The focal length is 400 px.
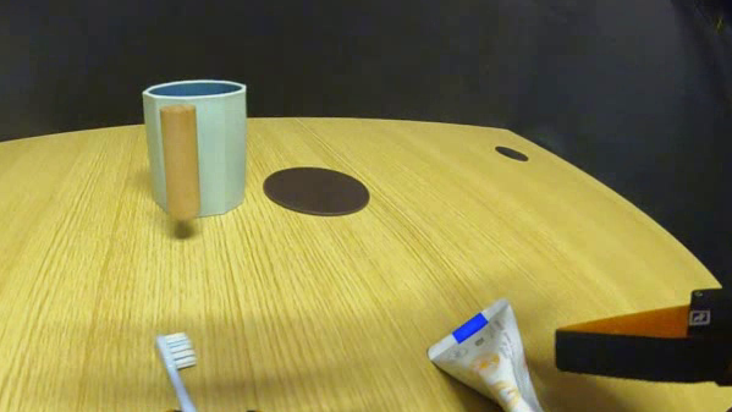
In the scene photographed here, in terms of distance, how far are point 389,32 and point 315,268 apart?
0.455 m

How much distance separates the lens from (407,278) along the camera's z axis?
267mm

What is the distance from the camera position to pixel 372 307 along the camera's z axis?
0.233 m

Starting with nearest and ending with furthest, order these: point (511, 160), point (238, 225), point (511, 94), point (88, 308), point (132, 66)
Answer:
1. point (88, 308)
2. point (238, 225)
3. point (132, 66)
4. point (511, 160)
5. point (511, 94)

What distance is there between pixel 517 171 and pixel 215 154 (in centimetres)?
42.7

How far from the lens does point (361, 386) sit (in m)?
0.177

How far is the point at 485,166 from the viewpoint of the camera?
522mm

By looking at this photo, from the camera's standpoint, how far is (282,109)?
56.1 cm

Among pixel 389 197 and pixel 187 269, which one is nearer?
pixel 187 269

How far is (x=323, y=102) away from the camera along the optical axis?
0.581 metres

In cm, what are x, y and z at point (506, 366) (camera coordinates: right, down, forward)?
(7.4, 7.9, 16.5)

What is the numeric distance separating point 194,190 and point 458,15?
1.812 ft

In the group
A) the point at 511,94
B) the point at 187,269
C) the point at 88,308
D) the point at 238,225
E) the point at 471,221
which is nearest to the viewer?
the point at 88,308

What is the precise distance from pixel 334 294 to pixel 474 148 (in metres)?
0.432

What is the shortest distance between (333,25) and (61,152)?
1.370 feet

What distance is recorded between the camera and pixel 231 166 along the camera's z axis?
28.9cm

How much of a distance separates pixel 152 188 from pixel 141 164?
0.067 meters

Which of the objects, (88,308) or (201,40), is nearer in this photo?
(88,308)

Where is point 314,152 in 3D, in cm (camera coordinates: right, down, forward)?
(-5.7, -7.1, 45.1)

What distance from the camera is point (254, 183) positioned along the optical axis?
0.354 metres

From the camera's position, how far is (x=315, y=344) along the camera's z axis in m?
0.197

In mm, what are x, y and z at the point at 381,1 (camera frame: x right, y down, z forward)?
(57, -335, 510)

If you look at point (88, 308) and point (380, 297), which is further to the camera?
point (380, 297)
